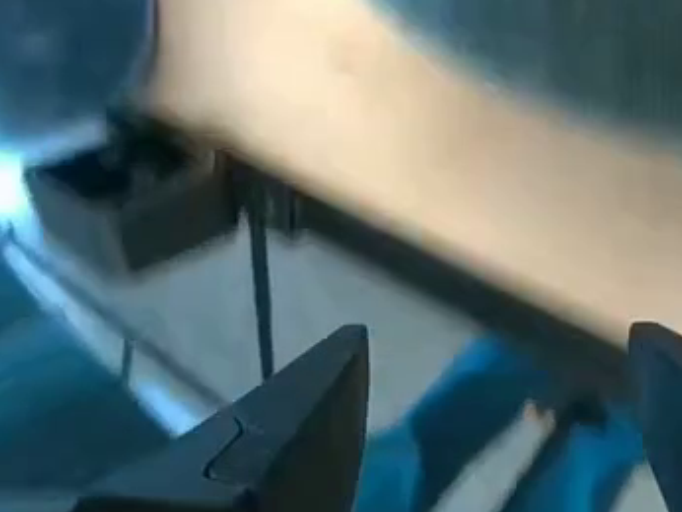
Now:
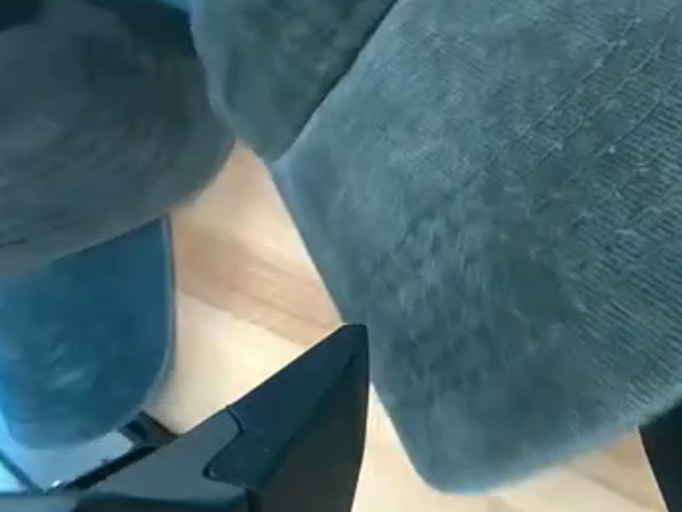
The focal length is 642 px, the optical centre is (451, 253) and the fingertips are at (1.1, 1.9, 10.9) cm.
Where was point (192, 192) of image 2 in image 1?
out of view
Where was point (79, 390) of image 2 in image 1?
[53, 65]
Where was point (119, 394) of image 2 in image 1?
[100, 70]
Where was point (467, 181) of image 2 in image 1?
out of view
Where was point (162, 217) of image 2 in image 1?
out of view
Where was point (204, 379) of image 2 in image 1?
[196, 41]
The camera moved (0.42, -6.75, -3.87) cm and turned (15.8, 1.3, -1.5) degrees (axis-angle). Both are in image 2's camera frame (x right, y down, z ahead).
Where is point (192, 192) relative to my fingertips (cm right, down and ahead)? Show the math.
Match in image 1: out of view, so can't triangulate
Estimated depth: about 22.6 cm
Right of the camera = (x - centre x) * depth / focal length = (192 - 451) * 22.6 / 642 = -9.1 cm
Down from the camera = (y - centre y) * depth / focal length = (192 - 253) * 22.6 / 642 = -2.1 cm
Offset = (right, down, depth) - fingertips = (-9.1, -2.1, 22.6) - (1.1, 1.9, 10.9) = (-10.2, -4.0, 11.7) cm
Between the fingers? no
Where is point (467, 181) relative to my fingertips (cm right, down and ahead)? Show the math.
Match in image 1: out of view, so can't triangulate
Estimated depth: about 11.9 cm
Right of the camera = (x - centre x) * depth / focal length = (467 - 451) * 11.9 / 642 = 0.3 cm
Down from the camera = (y - centre y) * depth / focal length = (181 - 253) * 11.9 / 642 = -1.3 cm
Offset = (right, down, depth) - fingertips = (0.3, -1.3, 11.9) - (1.1, 1.9, 10.9) = (-0.8, -3.2, 1.0) cm
Between the fingers? no
